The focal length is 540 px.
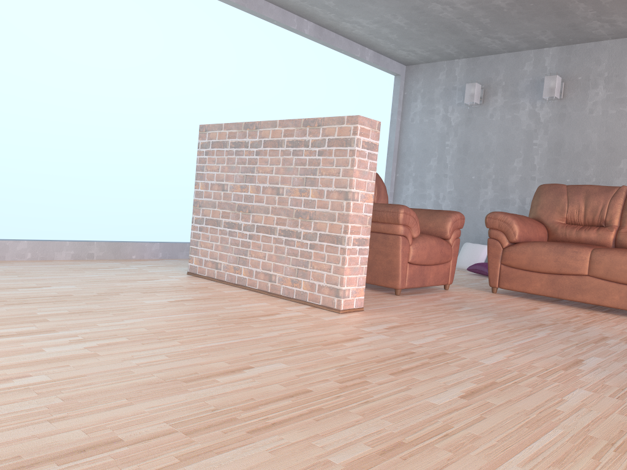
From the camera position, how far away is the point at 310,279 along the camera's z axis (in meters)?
3.06

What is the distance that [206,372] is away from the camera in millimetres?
1724

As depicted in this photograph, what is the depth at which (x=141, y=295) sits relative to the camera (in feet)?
9.51

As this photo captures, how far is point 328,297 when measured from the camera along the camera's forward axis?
9.72ft

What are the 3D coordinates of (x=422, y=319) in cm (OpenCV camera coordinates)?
(60, 46, 296)

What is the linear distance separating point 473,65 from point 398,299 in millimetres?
3902

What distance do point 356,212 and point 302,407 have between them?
1562mm

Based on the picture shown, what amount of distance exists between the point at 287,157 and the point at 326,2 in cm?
255

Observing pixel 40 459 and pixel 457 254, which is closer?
pixel 40 459

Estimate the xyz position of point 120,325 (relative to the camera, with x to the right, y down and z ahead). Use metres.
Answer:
(-0.79, 0.37, 2.23)

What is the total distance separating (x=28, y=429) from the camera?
1.21 meters

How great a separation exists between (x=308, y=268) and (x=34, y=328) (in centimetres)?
145

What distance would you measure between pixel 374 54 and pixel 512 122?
180cm

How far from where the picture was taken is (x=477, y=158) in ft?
20.6

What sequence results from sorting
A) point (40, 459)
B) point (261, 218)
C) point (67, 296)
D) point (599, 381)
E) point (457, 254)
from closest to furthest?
1. point (40, 459)
2. point (599, 381)
3. point (67, 296)
4. point (261, 218)
5. point (457, 254)

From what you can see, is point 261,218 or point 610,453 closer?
point 610,453

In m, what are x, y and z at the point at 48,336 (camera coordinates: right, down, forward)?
(-0.96, 0.37, 1.96)

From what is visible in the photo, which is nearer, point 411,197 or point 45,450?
point 45,450

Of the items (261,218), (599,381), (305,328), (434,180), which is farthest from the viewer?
(434,180)

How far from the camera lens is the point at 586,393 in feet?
6.11

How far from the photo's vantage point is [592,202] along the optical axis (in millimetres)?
4507

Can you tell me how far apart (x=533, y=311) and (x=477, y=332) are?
3.53 feet

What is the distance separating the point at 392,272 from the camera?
3.72 m
